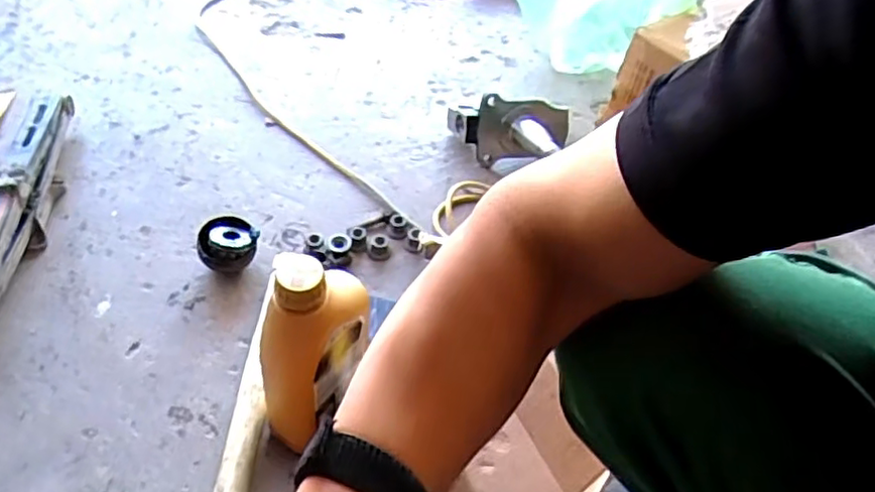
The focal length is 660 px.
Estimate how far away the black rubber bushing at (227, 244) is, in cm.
81.0
